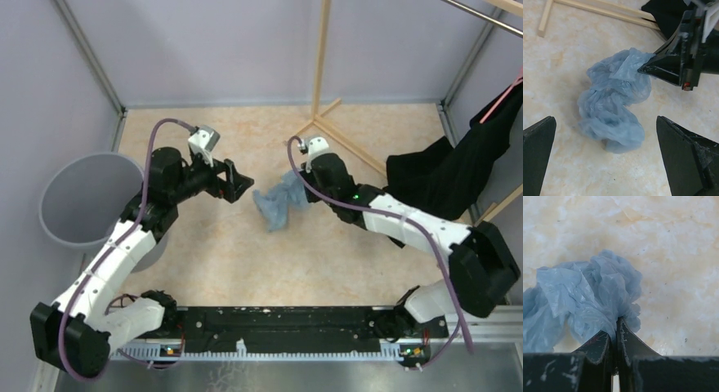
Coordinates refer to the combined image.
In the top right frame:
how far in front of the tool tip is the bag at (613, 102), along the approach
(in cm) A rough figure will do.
about 12 centimeters

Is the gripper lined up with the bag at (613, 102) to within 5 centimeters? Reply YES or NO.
NO

